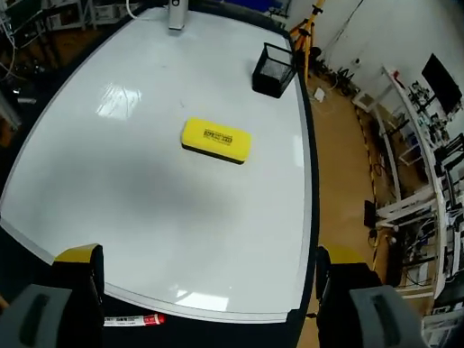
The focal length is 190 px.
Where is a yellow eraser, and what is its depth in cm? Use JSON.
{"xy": [226, 143], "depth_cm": 29.6}
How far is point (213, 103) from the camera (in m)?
0.363
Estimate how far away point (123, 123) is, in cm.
31.1
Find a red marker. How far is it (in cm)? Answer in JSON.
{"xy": [156, 319], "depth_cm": 18.9}
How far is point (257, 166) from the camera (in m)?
0.319
